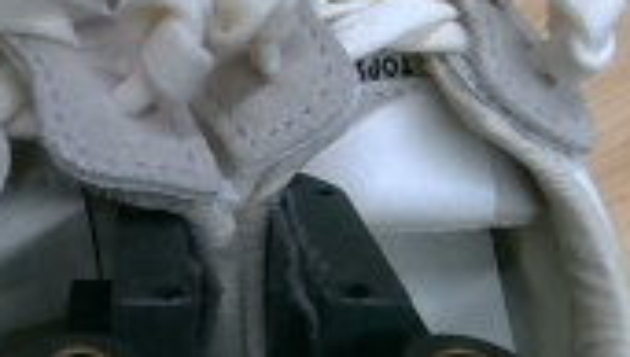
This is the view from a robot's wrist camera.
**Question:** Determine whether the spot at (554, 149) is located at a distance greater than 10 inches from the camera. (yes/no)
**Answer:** No.

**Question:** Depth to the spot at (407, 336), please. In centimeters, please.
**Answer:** Approximately 7.7 centimeters.

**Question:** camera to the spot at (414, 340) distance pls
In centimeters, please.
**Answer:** Approximately 7.6 centimeters.

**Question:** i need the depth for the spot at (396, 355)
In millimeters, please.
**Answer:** Approximately 77 millimeters.

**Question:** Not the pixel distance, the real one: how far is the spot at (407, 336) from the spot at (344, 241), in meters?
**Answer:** Approximately 0.013 meters.

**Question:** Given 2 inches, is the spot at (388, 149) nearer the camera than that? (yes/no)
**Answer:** No.

